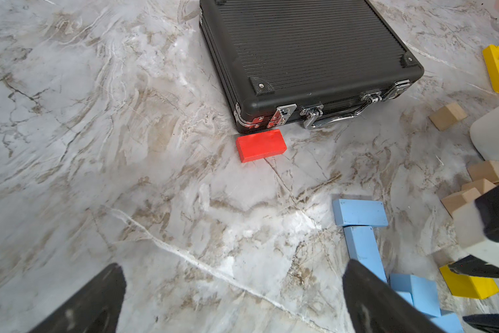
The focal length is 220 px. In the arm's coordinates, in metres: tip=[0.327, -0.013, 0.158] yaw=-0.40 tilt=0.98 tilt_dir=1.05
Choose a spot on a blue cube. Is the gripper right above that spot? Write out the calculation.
Blue cube: pixel (355, 212)
Going straight down, the gripper lands at: (209, 275)
Gap right in the image ~ 0.172 m
Gap up in the image ~ 0.061 m
Image right, in the arm's axes = (cos(yaw), sin(yaw)) = (cos(-0.40), sin(-0.40)) = (0.921, -0.389)
Image up, in the arm's axes = (-sin(yaw), cos(yaw)) = (0.389, 0.921)
Move = gap right * image right + gap up * image up = 0.172 * (0.921, -0.389) + 0.061 * (0.389, 0.921) = (0.182, -0.011) m
Target = tip + move = (0.327, -0.013) + (0.182, -0.011) = (0.509, -0.024) m
Distance to move = sqrt(0.182**2 + (-0.011)**2) = 0.182 m
Lined up (within 0.02 m)? 0.182 >= 0.02, so no
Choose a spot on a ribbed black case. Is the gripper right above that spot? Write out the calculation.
Ribbed black case: pixel (310, 57)
Going straight down, the gripper lands at: (209, 275)
Gap right in the image ~ 0.118 m
Gap up in the image ~ 0.239 m
Image right, in the arm's axes = (cos(yaw), sin(yaw)) = (cos(-0.40), sin(-0.40)) = (0.921, -0.389)
Image up, in the arm's axes = (-sin(yaw), cos(yaw)) = (0.389, 0.921)
Move = gap right * image right + gap up * image up = 0.118 * (0.921, -0.389) + 0.239 * (0.389, 0.921) = (0.202, 0.174) m
Target = tip + move = (0.327, -0.013) + (0.202, 0.174) = (0.529, 0.161) m
Distance to move = sqrt(0.202**2 + 0.174**2) = 0.267 m
Lined up (within 0.02 m)? 0.267 >= 0.02, so no
